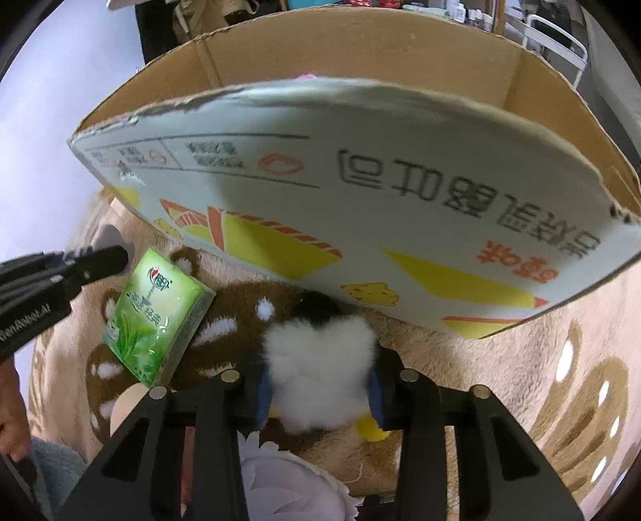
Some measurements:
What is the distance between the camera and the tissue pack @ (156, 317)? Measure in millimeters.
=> 112
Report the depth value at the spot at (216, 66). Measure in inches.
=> 5.7
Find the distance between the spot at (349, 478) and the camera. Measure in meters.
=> 0.097
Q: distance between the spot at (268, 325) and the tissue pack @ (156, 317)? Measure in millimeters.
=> 65
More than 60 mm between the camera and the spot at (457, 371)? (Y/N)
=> Y
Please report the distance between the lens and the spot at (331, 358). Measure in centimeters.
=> 9.1
